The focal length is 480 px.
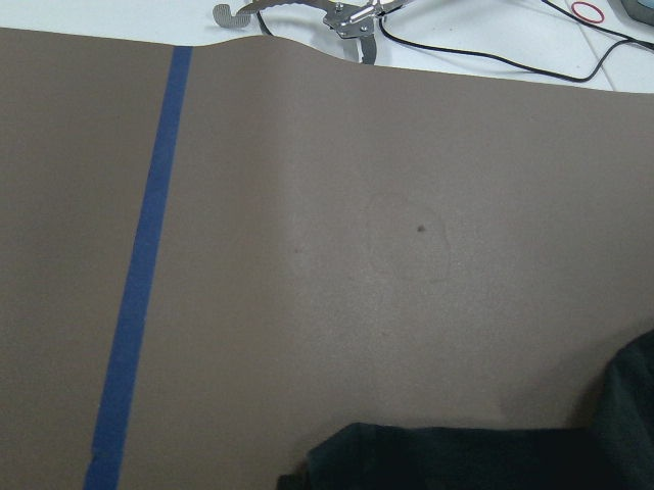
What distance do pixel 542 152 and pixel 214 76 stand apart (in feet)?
0.60

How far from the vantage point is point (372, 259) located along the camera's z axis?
20.9 cm

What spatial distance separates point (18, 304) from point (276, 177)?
116 mm

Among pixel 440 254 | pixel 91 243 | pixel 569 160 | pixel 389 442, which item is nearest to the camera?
pixel 389 442

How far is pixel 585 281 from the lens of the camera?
221mm

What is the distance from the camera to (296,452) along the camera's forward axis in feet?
0.54

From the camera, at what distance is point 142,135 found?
22.6 cm

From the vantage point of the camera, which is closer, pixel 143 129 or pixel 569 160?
pixel 143 129

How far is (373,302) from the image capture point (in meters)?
0.20

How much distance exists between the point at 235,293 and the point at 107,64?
0.15m

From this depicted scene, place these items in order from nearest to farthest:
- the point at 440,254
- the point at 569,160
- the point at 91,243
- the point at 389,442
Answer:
the point at 389,442 < the point at 91,243 < the point at 440,254 < the point at 569,160

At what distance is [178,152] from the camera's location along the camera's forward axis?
0.22 metres

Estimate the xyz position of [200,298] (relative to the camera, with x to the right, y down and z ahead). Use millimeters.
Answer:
(-50, 20, 186)

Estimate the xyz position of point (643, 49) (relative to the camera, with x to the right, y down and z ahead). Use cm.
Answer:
(36.6, -23.0, 54.7)

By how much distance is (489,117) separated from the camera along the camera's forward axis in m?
0.27

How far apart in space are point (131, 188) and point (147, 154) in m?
0.02

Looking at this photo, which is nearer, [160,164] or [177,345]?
[177,345]

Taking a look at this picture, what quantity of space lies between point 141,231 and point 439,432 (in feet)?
0.47

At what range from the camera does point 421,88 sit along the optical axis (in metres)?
0.28

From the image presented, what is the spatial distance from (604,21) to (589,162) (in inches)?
16.53

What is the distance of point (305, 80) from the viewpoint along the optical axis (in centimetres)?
26.2

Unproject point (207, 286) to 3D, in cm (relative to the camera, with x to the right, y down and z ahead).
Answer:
(-4.8, 1.5, 19.0)

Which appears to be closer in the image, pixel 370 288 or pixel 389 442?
pixel 389 442
